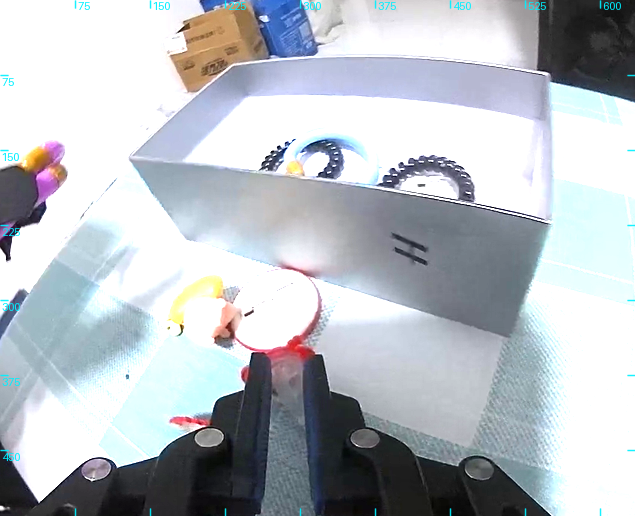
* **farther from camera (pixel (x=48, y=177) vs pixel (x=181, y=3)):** pixel (x=181, y=3)
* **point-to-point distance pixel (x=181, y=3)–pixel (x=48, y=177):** 1306 mm
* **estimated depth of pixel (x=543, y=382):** 113 mm
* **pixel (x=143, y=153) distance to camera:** 169 mm
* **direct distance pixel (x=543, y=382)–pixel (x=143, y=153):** 206 mm
